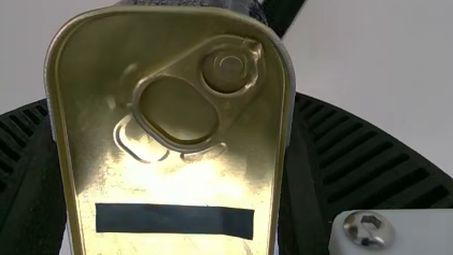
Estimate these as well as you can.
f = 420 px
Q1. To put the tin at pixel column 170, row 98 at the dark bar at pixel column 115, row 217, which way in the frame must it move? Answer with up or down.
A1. Down

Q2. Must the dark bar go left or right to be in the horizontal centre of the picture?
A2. Right

